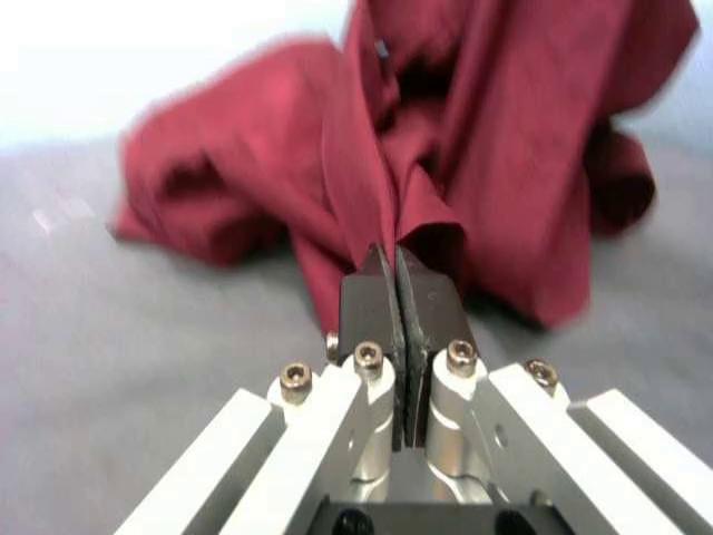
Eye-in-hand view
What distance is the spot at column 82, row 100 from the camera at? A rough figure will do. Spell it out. forty-five centimetres
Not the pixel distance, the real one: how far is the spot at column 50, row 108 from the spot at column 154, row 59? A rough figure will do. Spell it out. thirteen centimetres
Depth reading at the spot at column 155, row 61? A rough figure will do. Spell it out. forty-seven centimetres
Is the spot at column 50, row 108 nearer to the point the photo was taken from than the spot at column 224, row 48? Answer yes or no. yes
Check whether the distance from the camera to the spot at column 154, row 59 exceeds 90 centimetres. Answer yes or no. no
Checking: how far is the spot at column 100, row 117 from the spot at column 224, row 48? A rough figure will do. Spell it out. eighteen centimetres
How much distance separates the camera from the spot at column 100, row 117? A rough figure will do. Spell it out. forty-six centimetres
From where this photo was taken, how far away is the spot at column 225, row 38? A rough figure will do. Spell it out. fifty-one centimetres
